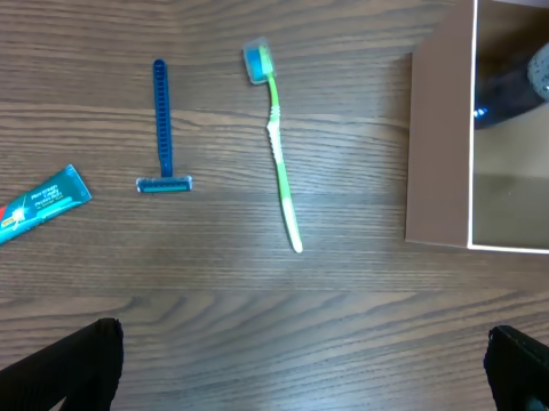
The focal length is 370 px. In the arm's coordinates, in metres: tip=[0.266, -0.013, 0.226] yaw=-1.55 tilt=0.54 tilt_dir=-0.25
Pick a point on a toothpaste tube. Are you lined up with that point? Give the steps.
Toothpaste tube: pixel (13, 217)
Where the gripper would land: (263, 261)
Gap right in the image ≈ -0.195 m
Gap up in the image ≈ 0.036 m
Image right, in the arm's axes = (cos(yaw), sin(yaw)) = (cos(-1.55), sin(-1.55)) = (0.021, -1.000)
Image up, in the arm's axes = (-sin(yaw), cos(yaw)) = (1.000, 0.021)
Move = gap right × image right + gap up × image up = -0.195 × (0.021, -1.000) + 0.036 × (1.000, 0.021) = (0.032, 0.196) m
Goal = tip + move = (0.266, -0.013) + (0.032, 0.196) = (0.298, 0.183) m
Distance to move = √(0.032² + 0.196²) = 0.199 m
Lined up (within 0.02 m)? 0.199 ≥ 0.02, so no
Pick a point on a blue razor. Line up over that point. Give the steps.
Blue razor: pixel (161, 126)
Where the gripper would land: (263, 261)
Gap right in the image ≈ -0.088 m
Gap up in the image ≈ 0.115 m
Image right, in the arm's axes = (cos(yaw), sin(yaw)) = (cos(-1.55), sin(-1.55)) = (0.021, -1.000)
Image up, in the arm's axes = (-sin(yaw), cos(yaw)) = (1.000, 0.021)
Move = gap right × image right + gap up × image up = -0.088 × (0.021, -1.000) + 0.115 × (1.000, 0.021) = (0.113, 0.090) m
Goal = tip + move = (0.266, -0.013) + (0.113, 0.090) = (0.379, 0.077) m
Distance to move = √(0.113² + 0.090²) = 0.144 m
Already lined up (within 0.02 m)? 0.144 ≥ 0.02, so no
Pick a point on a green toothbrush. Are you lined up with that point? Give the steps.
Green toothbrush: pixel (280, 160)
Where the gripper would land: (263, 261)
Gap right in the image ≈ 0.014 m
Gap up in the image ≈ 0.089 m
Image right, in the arm's axes = (cos(yaw), sin(yaw)) = (cos(-1.55), sin(-1.55)) = (0.021, -1.000)
Image up, in the arm's axes = (-sin(yaw), cos(yaw)) = (1.000, 0.021)
Move = gap right × image right + gap up × image up = 0.014 × (0.021, -1.000) + 0.089 × (1.000, 0.021) = (0.089, -0.012) m
Goal = tip + move = (0.266, -0.013) + (0.089, -0.012) = (0.355, -0.025) m
Distance to move = √(0.089² + (-0.012)²) = 0.090 m
Lined up (within 0.02 m)? 0.090 ≥ 0.02, so no
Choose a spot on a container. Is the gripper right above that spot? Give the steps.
Container: pixel (439, 148)
Where the gripper would land: (263, 261)
Gap right in the image ≈ 0.137 m
Gap up in the image ≈ 0.093 m
Image right, in the arm's axes = (cos(yaw), sin(yaw)) = (cos(-1.55), sin(-1.55)) = (0.021, -1.000)
Image up, in the arm's axes = (-sin(yaw), cos(yaw)) = (1.000, 0.021)
Move = gap right × image right + gap up × image up = 0.137 × (0.021, -1.000) + 0.093 × (1.000, 0.021) = (0.096, -0.135) m
Goal = tip + move = (0.266, -0.013) + (0.096, -0.135) = (0.362, -0.148) m
Distance to move = √(0.096² + (-0.135)²) = 0.166 m
Lined up (within 0.02 m)? 0.166 ≥ 0.02, so no
